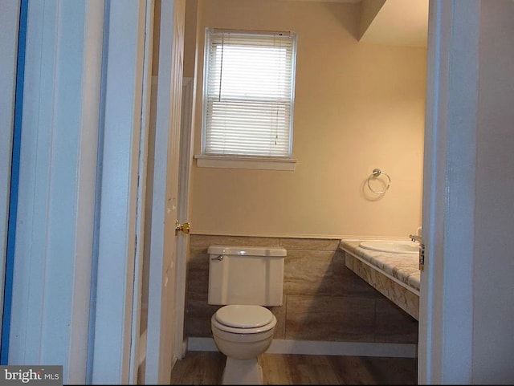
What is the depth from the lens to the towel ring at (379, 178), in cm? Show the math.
Edges: (384, 171), (372, 193)
True size parallel to the image plane ≈ 17.0 cm
Size in pixels = √((384 - 372)² + (193 - 171)²) = 25 px
Focal length ≈ 380 px
Depth = focal length · true size / size in pixels = 380 · 17.0 / 25 = 258.4 cm
